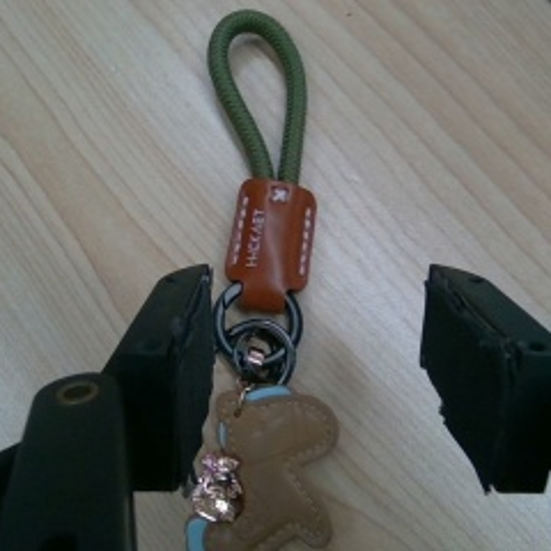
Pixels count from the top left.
**How wide is the orange tag at pixel (269, 255), so I know how far to open the claw? Reply in plain English.**
For the orange tag at pixel (269, 255), the width is 2.4 cm.

**Measure how far the keychain at pixel (258, 510) and the orange tag at pixel (269, 255) are from each other. Reply in plain English.**
A straight line from the keychain at pixel (258, 510) to the orange tag at pixel (269, 255) would be 7.3 cm long.

**Next: overall length of the orange tag at pixel (269, 255). Reply in plain English.**
Measured end to end, the orange tag at pixel (269, 255) is approximately 4.0 cm.

**I want to know how far the keychain at pixel (258, 510) is from the camera. Reply in plain English.**
The keychain at pixel (258, 510) sits 14.0 cm from the camera.

